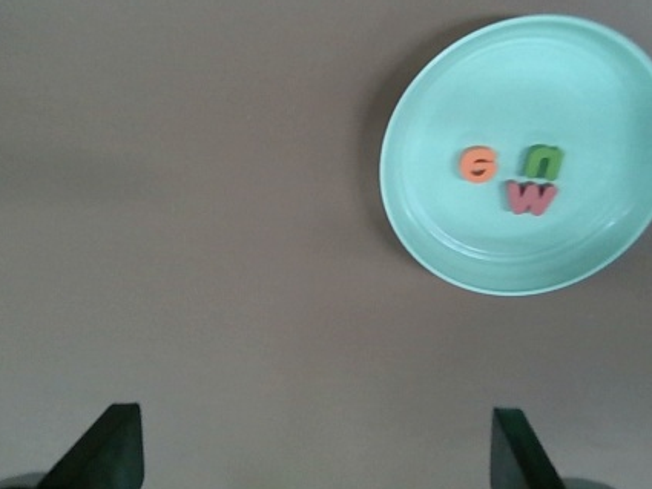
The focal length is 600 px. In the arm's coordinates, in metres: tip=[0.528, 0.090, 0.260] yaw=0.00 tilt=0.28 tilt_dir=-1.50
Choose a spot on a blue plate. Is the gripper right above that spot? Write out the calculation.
Blue plate: at (530, 152)
Spot straight below the gripper: (333, 141)
Offset right in the picture: about 0.136 m
Offset up in the picture: about -0.008 m
Picture right, in the arm's axes = (cos(yaw), sin(yaw)) = (cos(0.00), sin(0.00)) = (1.000, 0.000)
Picture up, in the arm's axes = (-sin(yaw), cos(yaw)) = (0.000, 1.000)
Move = offset right * picture right + offset up * picture up = 0.136 * (1.000, 0.000) + (-0.008) * (0.000, 1.000) = (0.136, -0.008) m
Target = tip + move = (0.528, 0.090) + (0.136, -0.008) = (0.664, 0.082) m
Distance to move = sqrt(0.136^2 + (-0.008)^2) = 0.136 m
Lined up (within 0.02 m)? 0.136 >= 0.02, so no
